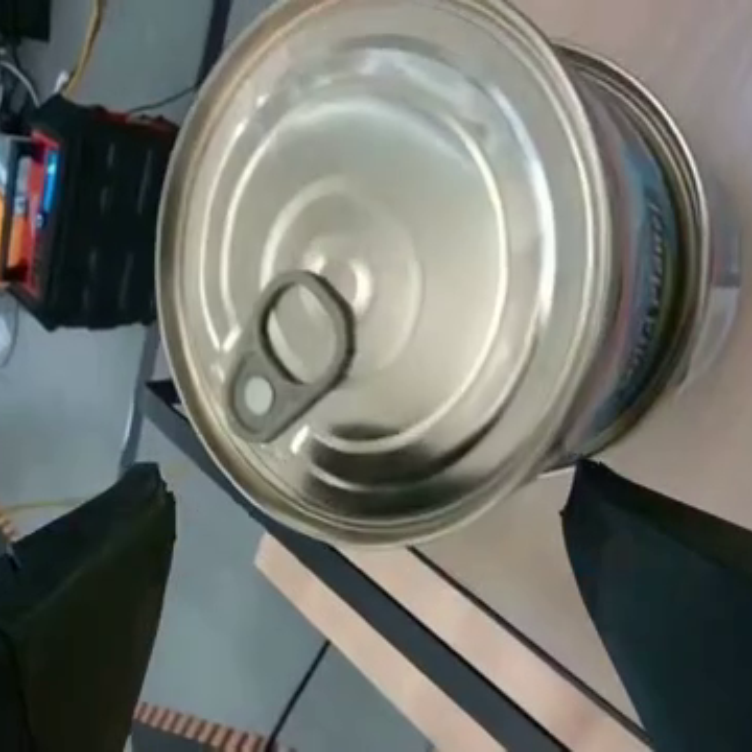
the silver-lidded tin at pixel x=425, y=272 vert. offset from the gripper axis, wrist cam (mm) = up by 37
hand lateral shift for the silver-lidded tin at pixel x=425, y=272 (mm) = right by 7
